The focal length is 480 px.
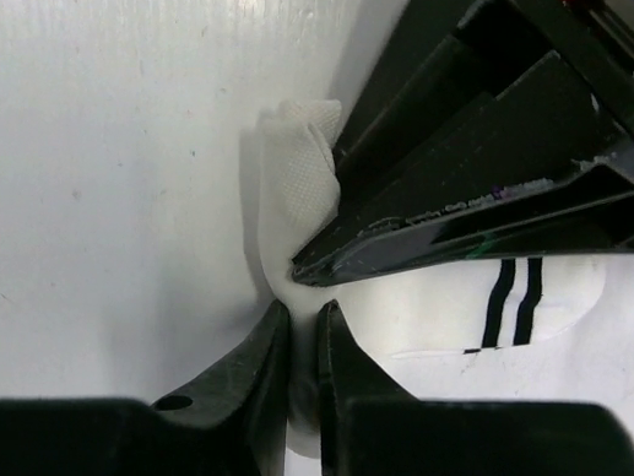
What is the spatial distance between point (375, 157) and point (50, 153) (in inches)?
3.16

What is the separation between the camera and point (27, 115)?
115mm

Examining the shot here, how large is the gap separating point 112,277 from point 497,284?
0.421 feet

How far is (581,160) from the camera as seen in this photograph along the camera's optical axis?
0.254ft

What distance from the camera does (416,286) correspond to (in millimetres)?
163

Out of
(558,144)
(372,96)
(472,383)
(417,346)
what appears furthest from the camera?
(472,383)

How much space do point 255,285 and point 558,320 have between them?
0.123 meters

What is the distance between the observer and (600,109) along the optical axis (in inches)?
3.00

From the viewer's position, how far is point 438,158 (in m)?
0.100

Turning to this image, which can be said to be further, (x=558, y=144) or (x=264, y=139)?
(x=264, y=139)

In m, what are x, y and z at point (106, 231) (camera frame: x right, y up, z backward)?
(-0.056, 0.002, -0.129)

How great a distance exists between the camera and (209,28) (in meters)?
0.122

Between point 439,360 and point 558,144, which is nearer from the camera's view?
point 558,144

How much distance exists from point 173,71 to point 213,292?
0.205 ft

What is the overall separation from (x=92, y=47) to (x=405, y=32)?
74mm

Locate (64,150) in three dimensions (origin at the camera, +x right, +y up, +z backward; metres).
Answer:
(-0.063, 0.022, -0.120)

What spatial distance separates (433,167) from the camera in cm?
10.0

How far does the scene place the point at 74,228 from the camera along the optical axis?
126 millimetres

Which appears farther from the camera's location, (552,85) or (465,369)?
(465,369)

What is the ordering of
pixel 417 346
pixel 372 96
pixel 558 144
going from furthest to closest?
pixel 417 346 → pixel 372 96 → pixel 558 144

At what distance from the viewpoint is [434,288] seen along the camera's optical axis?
16.6 cm

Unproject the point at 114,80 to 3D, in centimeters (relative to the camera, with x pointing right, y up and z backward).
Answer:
(-5.0, 3.9, -11.9)

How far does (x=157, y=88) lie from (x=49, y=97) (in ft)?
0.082
